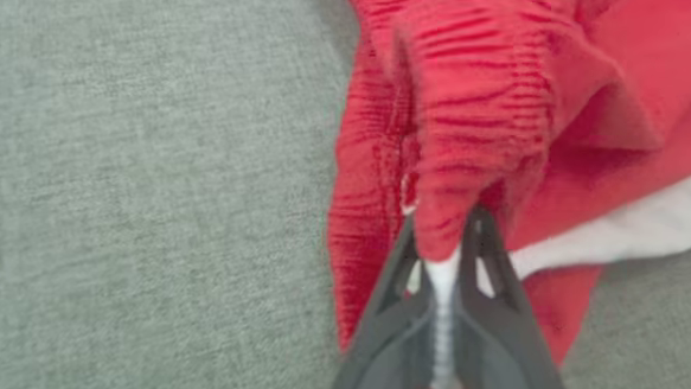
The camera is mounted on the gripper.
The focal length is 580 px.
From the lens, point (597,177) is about 14.0 cm away.
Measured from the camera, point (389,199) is 13.0 cm away.
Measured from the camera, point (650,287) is 15.6 cm away.
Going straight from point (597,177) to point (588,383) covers 5.3 cm.
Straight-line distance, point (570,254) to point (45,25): 17.3 cm.
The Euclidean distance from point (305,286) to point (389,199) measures 3.5 cm.
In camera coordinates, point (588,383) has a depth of 14.0 cm.
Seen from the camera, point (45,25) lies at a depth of 19.5 cm.
